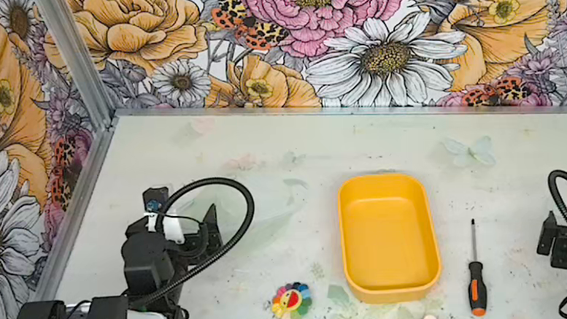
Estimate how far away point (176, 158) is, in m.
1.161
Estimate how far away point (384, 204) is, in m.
1.066
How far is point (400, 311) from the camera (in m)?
0.938
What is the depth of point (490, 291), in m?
0.960
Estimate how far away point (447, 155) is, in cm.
117.6
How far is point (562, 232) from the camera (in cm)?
85.9
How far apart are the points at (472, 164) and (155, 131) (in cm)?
68.5
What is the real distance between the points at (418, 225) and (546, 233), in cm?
24.4
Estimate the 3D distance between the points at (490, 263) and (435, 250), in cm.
12.3
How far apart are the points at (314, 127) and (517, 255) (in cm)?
49.9
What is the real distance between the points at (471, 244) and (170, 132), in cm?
67.8
